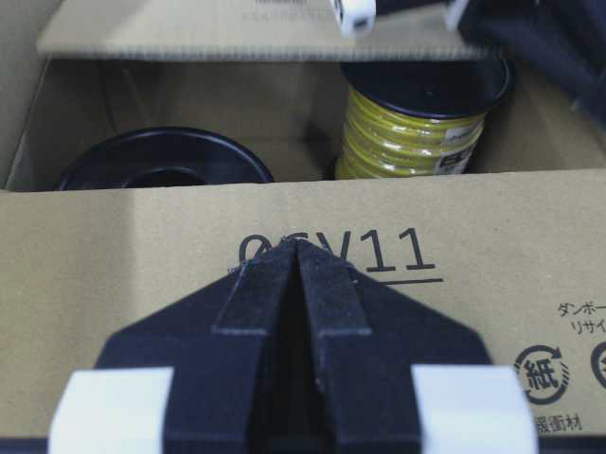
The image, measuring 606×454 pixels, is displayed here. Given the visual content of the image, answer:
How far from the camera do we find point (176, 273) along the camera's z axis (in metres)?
0.158

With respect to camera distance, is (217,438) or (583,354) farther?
(583,354)

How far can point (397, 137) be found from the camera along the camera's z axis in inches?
9.25

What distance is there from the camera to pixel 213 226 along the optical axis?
168mm

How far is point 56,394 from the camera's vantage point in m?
0.138

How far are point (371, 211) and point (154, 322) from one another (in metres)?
0.083

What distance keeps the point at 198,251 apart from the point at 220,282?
1.57 inches

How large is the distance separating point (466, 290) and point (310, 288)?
0.052 m

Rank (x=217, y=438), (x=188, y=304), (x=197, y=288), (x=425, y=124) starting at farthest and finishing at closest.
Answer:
(x=425, y=124), (x=197, y=288), (x=188, y=304), (x=217, y=438)

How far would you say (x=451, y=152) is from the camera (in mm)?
239

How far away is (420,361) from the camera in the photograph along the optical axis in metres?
0.087

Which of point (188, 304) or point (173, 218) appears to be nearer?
point (188, 304)

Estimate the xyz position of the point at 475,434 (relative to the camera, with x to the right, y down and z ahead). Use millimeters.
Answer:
(22, 25, 77)

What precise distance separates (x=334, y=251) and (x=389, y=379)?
0.263 feet

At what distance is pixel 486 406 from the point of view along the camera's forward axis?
3.07 inches

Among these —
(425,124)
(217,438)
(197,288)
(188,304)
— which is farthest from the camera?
(425,124)

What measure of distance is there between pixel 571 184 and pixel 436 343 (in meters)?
0.108

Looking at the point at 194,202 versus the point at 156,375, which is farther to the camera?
the point at 194,202

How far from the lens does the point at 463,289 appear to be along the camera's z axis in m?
0.154

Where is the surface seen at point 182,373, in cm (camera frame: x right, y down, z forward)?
(-1.6, 1.9, 8.5)

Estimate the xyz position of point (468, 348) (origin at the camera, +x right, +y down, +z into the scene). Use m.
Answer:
(0.025, 0.017, 0.090)

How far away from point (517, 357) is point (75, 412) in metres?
0.102

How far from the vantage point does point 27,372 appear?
141 mm
